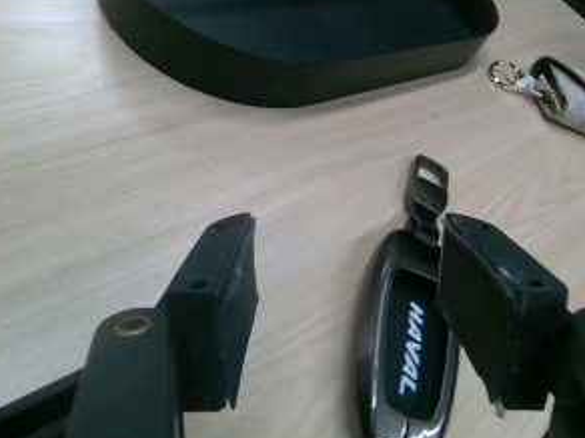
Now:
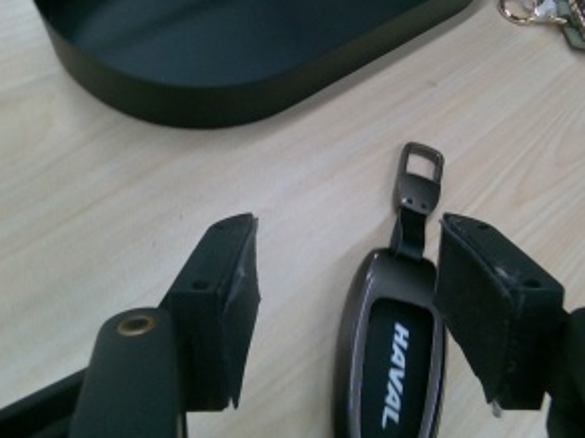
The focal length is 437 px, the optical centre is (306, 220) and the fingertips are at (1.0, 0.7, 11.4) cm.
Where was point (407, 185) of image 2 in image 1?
[420, 187]
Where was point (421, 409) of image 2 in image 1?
[439, 379]
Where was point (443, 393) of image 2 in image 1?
[458, 369]
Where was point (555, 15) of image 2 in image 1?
[533, 88]
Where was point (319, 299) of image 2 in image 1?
[336, 271]
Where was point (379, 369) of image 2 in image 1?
[397, 338]
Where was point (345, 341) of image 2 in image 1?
[366, 307]
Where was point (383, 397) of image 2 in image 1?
[401, 365]
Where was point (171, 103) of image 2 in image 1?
[203, 65]
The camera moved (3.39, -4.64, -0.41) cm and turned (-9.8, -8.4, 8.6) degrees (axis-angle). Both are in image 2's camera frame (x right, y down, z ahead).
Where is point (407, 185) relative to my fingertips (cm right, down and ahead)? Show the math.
Match in image 1: (420, 187)
Lens distortion: small
With the camera's turn undone = (420, 187) rotated by (9.8, 8.4, -8.6) degrees = (484, 83)
Shift in y = 83 − 185 = -102 px
Pixels from centre = 83 − 220 = -137 px
Depth = (focal length × move down − pixels from centre × move ahead) ÷ shift = (437 × (-4.64) − (-137) × (-0.41)) ÷ (-102) = (-2027.68 − 56.17) ÷ (-102) = -2083.85 ÷ (-102) = 20.4 cm
Right of the camera = (x − centre x) × depth ÷ focal length = (407 − 306) × 20.4 ÷ 437 = 4.7 cm
Down from the camera = (y − centre y) × depth ÷ focal length = (185 − 220) × 20.4 ÷ 437 = -1.6 cm
Offset = (right, down, depth) − fingertips = (4.7, -1.6, 20.4) − (1.0, 0.7, 11.4) = (3.7, -2.3, 9.0) cm
Between the fingers? no
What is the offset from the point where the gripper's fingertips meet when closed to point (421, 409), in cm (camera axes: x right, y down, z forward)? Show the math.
Match in image 1: (439, 379)
Lens distortion: small
With the camera's turn undone = (439, 379) rotated by (9.8, 8.4, -8.6) degrees = (523, 279)
Shift in y = 279 − 409 = -130 px
Pixels from centre = 279 − 220 = 59 px
Depth = (focal length × move down − pixels from centre × move ahead) ÷ shift = (437 × (-4.64) − 59 × (-0.41)) ÷ (-130) = (-2027.68 − (-24.19)) ÷ (-130) = -2003.49 ÷ (-130) = 15.4 cm
Right of the camera = (x − centre x) × depth ÷ focal length = (421 − 306) × 15.4 ÷ 437 = 4.1 cm
Down from the camera = (y − centre y) × depth ÷ focal length = (409 − 220) × 15.4 ÷ 437 = 6.7 cm
Offset = (right, down, depth) − fingertips = (4.1, 6.7, 15.4) − (1.0, 0.7, 11.4) = (3.1, 6.0, 4.0) cm
Between the fingers? no
